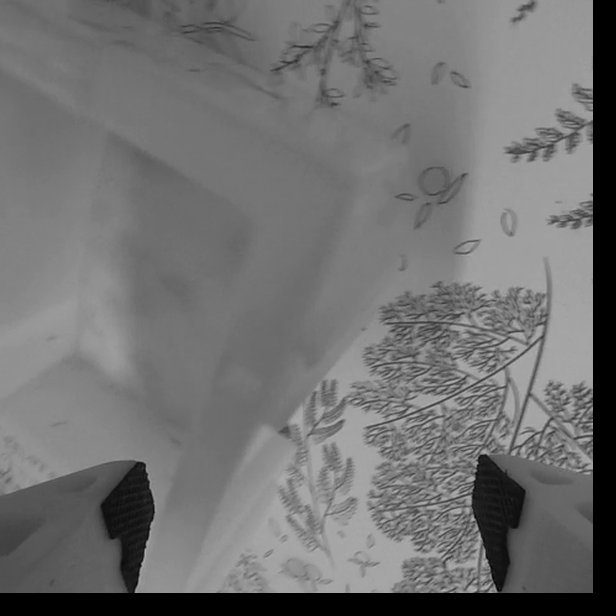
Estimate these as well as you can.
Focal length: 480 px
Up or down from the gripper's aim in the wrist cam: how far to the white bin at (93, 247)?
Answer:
Up 0.3 inches.
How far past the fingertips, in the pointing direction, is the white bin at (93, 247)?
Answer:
~4.5 inches.
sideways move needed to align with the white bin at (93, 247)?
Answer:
Left 3.4 inches.
